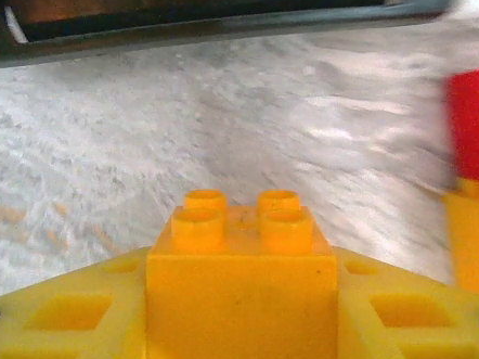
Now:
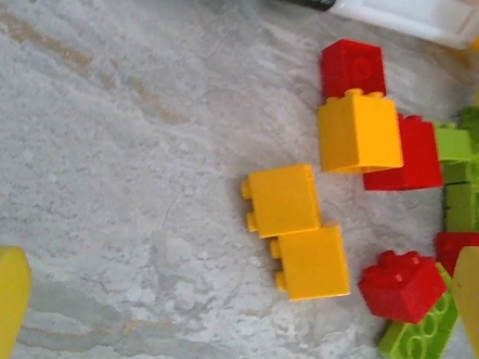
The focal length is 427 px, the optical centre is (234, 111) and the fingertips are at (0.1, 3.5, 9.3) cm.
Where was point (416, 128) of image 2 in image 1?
out of view
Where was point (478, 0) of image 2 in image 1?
out of view
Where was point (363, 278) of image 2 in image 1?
out of view
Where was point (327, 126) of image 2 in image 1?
[463, 239]
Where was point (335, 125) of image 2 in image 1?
[476, 246]
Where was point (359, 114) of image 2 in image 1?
out of view
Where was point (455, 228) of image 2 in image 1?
out of view
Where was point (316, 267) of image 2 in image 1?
out of view
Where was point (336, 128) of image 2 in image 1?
[478, 253]
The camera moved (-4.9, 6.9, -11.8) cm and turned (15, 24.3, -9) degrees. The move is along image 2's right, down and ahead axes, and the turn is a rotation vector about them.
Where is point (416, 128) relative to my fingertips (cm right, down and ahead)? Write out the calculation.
Match in image 1: out of view, so can't triangulate
Depth by eye: about 24.5 cm
Right of the camera = (x - centre x) * depth / focal length = (416 - 234) * 24.5 / 427 = 10.4 cm
Down from the camera = (y - centre y) * depth / focal length = (128 - 111) * 24.5 / 427 = 1.0 cm
Offset = (right, down, depth) - fingertips = (10.4, 1.0, 24.5) - (0.1, 3.5, 9.3) = (10.3, -2.5, 15.2) cm
Would the fingertips close on that exact spot? no
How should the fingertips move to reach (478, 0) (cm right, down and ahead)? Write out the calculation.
Match in image 1: out of view, so can't triangulate
Depth by eye: about 28.0 cm
Right of the camera: about 16.2 cm
Down from the camera: about -7.4 cm
Offset = (right, down, depth) - fingertips = (16.2, -7.4, 28.0) - (0.1, 3.5, 9.3) = (16.1, -10.9, 18.7) cm
Would the fingertips close on that exact spot? no
